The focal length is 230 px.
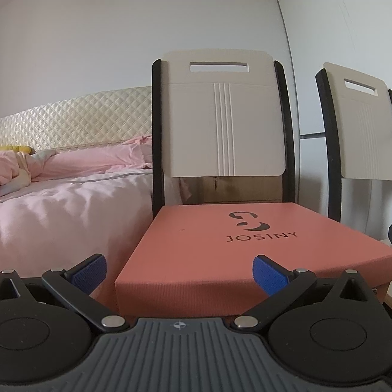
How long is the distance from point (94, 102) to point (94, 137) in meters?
0.229

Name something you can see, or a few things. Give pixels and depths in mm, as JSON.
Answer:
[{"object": "salmon-pink JOSINY box", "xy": [242, 250], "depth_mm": 215}]

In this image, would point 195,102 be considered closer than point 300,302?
No

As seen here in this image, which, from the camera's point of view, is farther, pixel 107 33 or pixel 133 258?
pixel 107 33

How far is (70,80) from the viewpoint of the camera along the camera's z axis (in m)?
1.247

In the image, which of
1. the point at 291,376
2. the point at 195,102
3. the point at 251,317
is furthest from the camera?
the point at 195,102

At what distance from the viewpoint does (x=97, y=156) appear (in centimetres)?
91.3

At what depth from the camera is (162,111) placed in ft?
1.655

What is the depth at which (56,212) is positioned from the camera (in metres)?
0.239

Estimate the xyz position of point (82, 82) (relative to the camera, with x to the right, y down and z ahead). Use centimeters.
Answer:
(-75.1, -78.3, 125.4)

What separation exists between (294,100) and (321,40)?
500 mm

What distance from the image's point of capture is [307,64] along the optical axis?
108.9 cm

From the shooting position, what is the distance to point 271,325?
0.057 metres

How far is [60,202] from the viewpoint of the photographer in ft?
0.892

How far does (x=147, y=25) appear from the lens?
4.008ft

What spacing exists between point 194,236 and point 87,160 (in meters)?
0.815

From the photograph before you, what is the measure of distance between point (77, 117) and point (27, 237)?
1285mm

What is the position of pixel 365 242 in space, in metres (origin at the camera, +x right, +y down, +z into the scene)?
(0.203, 0.052, 0.210)
